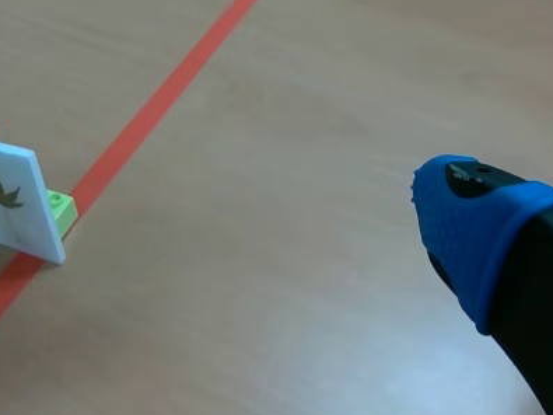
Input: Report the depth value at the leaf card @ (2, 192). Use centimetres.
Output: 30.4cm
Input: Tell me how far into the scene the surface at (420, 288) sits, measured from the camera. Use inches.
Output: 14.0in
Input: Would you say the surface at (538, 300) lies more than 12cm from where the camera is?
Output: No
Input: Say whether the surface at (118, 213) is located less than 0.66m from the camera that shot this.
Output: Yes
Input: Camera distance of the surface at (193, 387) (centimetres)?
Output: 30.9cm
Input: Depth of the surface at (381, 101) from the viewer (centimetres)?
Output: 45.8cm
